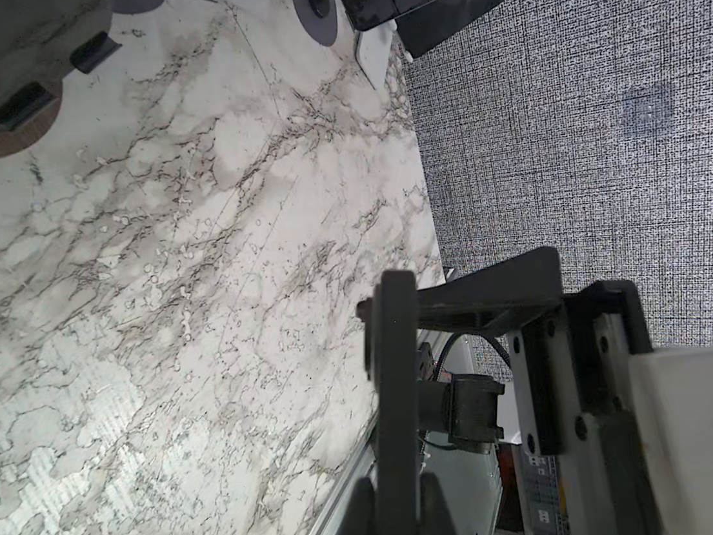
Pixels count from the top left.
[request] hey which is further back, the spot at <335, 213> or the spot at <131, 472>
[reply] The spot at <335, 213>.
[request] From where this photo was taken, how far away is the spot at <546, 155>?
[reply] 68.7 centimeters.
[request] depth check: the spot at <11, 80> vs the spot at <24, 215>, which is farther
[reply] The spot at <24, 215>.
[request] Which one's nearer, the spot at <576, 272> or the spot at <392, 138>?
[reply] The spot at <392, 138>.
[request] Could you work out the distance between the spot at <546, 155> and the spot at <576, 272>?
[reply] 20.3 centimeters.
